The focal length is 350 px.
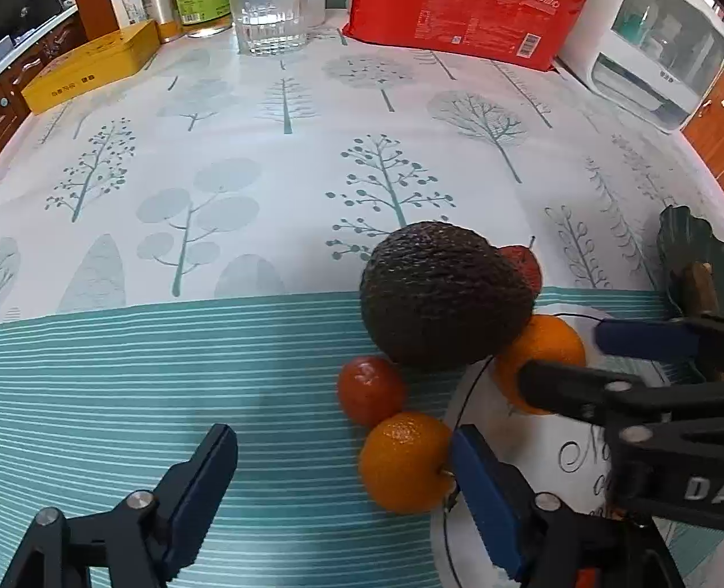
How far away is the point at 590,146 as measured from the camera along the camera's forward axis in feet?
0.941

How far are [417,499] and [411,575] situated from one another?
0.171ft

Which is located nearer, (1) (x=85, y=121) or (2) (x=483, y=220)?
(2) (x=483, y=220)

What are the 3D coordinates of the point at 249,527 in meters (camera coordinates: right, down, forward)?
(-0.047, 0.098, 0.119)

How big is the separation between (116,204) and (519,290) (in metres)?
0.245

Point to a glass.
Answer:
[268,15]

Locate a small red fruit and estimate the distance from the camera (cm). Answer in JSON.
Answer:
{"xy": [370, 389], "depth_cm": 13.2}

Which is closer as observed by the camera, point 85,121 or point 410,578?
point 410,578

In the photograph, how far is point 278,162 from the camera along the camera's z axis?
216mm

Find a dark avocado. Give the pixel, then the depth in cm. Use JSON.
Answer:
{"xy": [447, 294], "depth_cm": 11.7}

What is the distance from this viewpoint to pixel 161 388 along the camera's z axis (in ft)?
0.469

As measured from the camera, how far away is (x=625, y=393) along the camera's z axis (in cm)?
7.8

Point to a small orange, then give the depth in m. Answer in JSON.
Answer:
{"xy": [407, 463], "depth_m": 0.108}

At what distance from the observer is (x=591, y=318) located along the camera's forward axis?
0.615 ft

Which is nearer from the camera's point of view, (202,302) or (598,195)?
(202,302)

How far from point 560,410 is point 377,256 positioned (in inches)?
3.42

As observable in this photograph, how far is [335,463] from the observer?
0.451 feet

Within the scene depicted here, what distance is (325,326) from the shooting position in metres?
0.166

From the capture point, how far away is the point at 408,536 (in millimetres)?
125

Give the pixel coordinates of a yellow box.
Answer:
(91,69)

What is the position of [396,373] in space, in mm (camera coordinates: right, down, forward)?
(14, 32, 139)

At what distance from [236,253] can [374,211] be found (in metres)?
0.082

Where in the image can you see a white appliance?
[655, 61]
